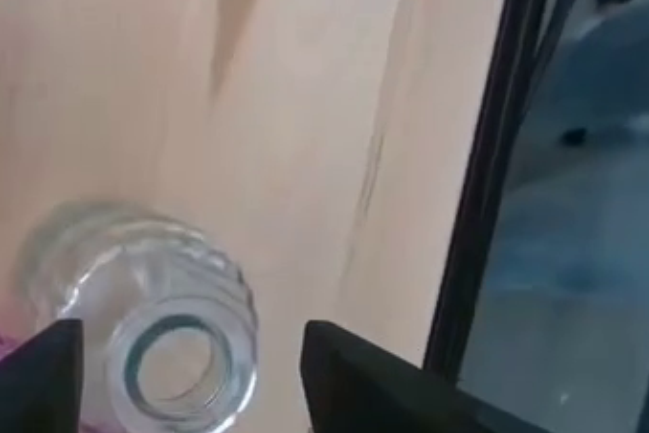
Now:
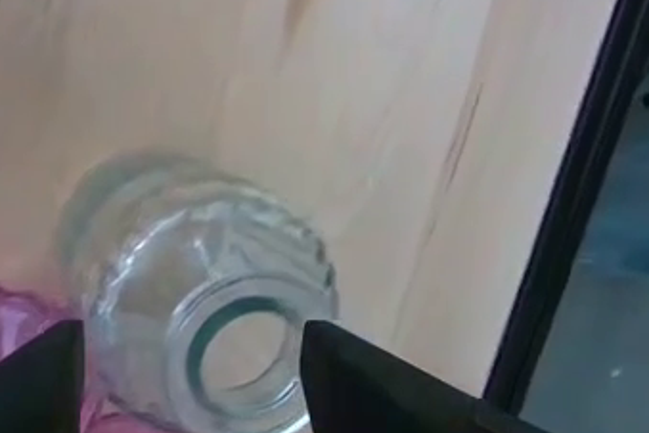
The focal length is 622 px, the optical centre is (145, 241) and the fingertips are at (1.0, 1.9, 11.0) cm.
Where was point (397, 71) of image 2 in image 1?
[310, 122]
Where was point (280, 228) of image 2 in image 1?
[204, 259]
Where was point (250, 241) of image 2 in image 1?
[177, 269]
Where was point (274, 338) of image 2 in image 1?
[202, 351]
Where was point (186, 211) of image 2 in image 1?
[122, 247]
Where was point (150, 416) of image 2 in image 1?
[96, 429]
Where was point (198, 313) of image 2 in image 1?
[132, 331]
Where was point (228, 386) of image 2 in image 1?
[166, 396]
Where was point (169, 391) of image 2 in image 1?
[112, 403]
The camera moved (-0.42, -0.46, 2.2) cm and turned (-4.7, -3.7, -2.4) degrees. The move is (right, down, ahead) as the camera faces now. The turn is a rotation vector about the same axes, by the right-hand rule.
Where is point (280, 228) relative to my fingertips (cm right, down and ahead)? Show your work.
In image 1: (204, 259)
Lens distortion: small
Without the rotation = (204, 259) rotated by (4.7, 3.7, 2.4) degrees = (245, 211)
Disparity in x = 245 - 280 = -35 px
Pixels from centre = 245 - 145 = 100 px
Depth = (focal length * move right - pixels from centre * move ahead) / disparity = (622 * (-0.42) - 100 * 2.2) / (-35) = (-261.24 - 220) / (-35) = -481.24 / (-35) = 13.7 cm
Right of the camera = (x - centre x) * depth / focal length = (280 - 145) * 13.7 / 622 = 3.0 cm
Down from the camera = (y - centre y) * depth / focal length = (228 - 241) * 13.7 / 622 = -0.3 cm
From the fingertips = (right, down, depth) - fingertips = (3.0, -0.3, 13.7) - (1.0, 1.9, 11.0) = (2.0, -2.2, 2.7) cm
Between the fingers? no
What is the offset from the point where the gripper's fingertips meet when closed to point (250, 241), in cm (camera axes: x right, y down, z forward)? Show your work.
In image 1: (177, 269)
Lens distortion: small
Without the rotation = (177, 269) rotated by (4.7, 3.7, 2.4) degrees = (217, 220)
Disparity in x = 217 - 250 = -33 px
Pixels from centre = 217 - 145 = 72 px
Depth = (focal length * move right - pixels from centre * move ahead) / disparity = (622 * (-0.42) - 72 * 2.2) / (-33) = (-261.24 - 158.4) / (-33) = -419.64 / (-33) = 12.7 cm
Right of the camera = (x - centre x) * depth / focal length = (250 - 145) * 12.7 / 622 = 2.1 cm
Down from the camera = (y - centre y) * depth / focal length = (241 - 241) * 12.7 / 622 = 0.0 cm
From the fingertips = (right, down, depth) - fingertips = (2.1, 0.0, 12.7) - (1.0, 1.9, 11.0) = (1.1, -1.9, 1.7) cm
Between the fingers? no
